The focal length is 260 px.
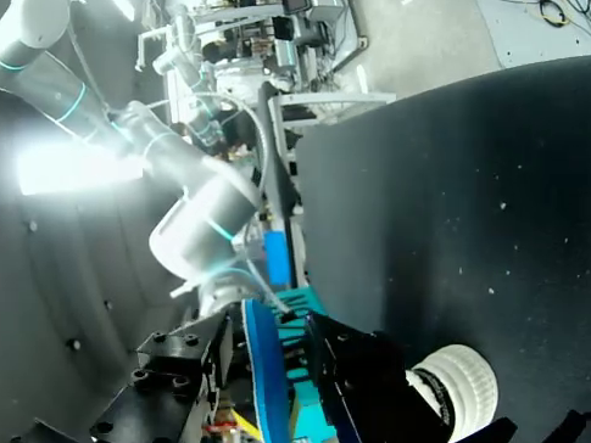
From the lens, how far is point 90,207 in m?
2.928

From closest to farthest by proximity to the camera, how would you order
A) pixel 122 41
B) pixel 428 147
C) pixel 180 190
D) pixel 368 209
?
pixel 428 147, pixel 368 209, pixel 180 190, pixel 122 41

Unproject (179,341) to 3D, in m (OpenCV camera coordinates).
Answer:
(-0.041, 0.044, 0.079)

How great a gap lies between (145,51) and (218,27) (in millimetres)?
606

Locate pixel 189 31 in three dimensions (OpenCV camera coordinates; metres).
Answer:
(-0.658, -1.274, 1.250)

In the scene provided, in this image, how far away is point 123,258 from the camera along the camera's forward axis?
3.775 m

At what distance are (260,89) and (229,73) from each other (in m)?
3.644

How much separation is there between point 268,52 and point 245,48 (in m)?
0.381

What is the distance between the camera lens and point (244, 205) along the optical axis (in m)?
0.350

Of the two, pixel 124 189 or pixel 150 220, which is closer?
pixel 124 189

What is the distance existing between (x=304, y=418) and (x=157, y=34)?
236.4 cm

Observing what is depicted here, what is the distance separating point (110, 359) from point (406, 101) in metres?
4.152

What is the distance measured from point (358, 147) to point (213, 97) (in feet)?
4.292

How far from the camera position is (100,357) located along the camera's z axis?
239.8 centimetres

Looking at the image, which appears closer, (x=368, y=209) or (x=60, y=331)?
(x=368, y=209)

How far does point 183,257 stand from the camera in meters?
0.326

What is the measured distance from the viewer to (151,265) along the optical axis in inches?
191.52

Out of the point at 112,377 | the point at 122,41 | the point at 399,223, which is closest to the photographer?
the point at 399,223

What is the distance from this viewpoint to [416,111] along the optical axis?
0.548ft

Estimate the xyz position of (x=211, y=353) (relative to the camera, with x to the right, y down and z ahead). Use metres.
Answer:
(-0.029, 0.047, 0.079)

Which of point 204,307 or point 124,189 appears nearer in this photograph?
point 204,307

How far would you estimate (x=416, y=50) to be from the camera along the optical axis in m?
0.976

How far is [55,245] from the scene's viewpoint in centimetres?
195.8
